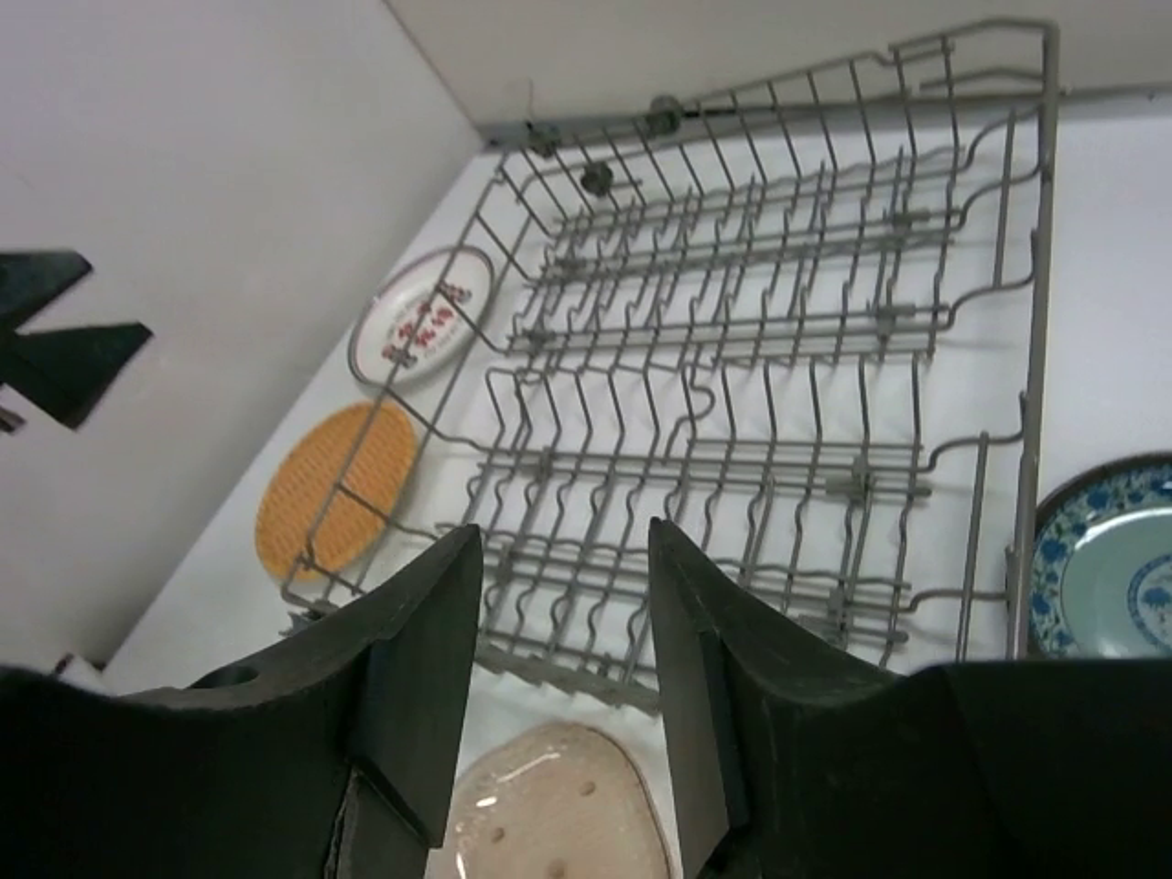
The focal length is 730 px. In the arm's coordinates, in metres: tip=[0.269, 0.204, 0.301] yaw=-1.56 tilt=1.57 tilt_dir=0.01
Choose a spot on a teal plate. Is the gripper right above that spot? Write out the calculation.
Teal plate: pixel (1108, 559)
Spot straight below the gripper: (848, 815)
Gap right in the picture ≈ 0.146 m
Gap up in the picture ≈ 0.092 m
Picture right, in the arm's axes = (cos(yaw), sin(yaw)) = (cos(-1.56), sin(-1.56)) = (0.011, -1.000)
Picture up, in the arm's axes = (-sin(yaw), cos(yaw)) = (1.000, 0.011)
Move = gap right · picture right + gap up · picture up = 0.146 · (0.011, -1.000) + 0.092 · (1.000, 0.011) = (0.094, -0.145) m
Target = tip + move = (0.269, 0.204) + (0.094, -0.145) = (0.363, 0.059) m
Length of the move = √(0.094² + (-0.145)²) = 0.173 m
Lined up (within 0.02 m)? 0.173 ≥ 0.02, so no
